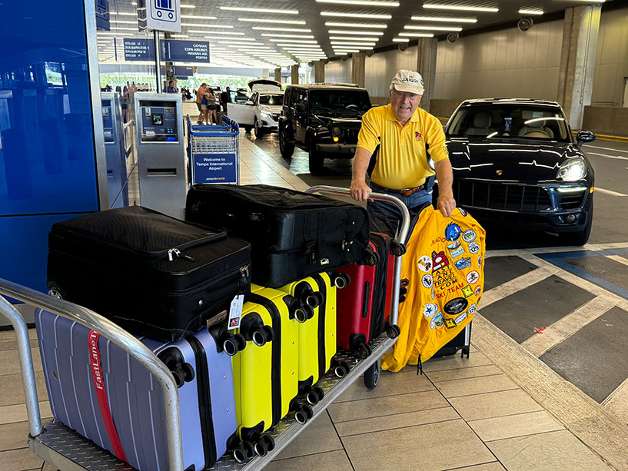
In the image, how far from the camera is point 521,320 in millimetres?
4419

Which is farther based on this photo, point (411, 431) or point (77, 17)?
point (77, 17)

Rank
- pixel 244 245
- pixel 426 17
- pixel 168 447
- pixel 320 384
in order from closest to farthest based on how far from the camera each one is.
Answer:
pixel 168 447 < pixel 244 245 < pixel 320 384 < pixel 426 17

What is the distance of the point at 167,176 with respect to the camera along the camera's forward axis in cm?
676

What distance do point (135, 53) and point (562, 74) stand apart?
21291 millimetres

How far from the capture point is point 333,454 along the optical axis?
2.71 metres

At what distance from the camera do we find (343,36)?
33.6m

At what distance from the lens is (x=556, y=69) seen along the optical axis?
2658 cm

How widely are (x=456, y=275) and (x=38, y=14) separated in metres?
3.25

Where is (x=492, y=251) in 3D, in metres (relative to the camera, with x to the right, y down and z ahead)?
(2.11, 0.19, 6.38)

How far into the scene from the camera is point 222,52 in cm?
4802

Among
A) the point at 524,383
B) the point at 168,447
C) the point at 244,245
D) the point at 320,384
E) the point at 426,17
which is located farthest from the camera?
the point at 426,17

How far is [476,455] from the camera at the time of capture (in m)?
2.72

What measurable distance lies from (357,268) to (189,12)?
2508cm

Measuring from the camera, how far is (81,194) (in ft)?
13.3

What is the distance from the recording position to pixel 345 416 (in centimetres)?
303

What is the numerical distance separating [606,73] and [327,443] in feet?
90.6

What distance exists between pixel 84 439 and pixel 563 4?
24.6m

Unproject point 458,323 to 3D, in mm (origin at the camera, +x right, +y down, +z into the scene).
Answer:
(939, 574, 3506)

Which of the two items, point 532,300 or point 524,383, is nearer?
point 524,383

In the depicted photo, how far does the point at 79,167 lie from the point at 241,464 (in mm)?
2733

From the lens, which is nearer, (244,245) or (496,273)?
(244,245)

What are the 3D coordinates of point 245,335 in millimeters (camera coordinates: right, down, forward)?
(-257, 377, 2061)
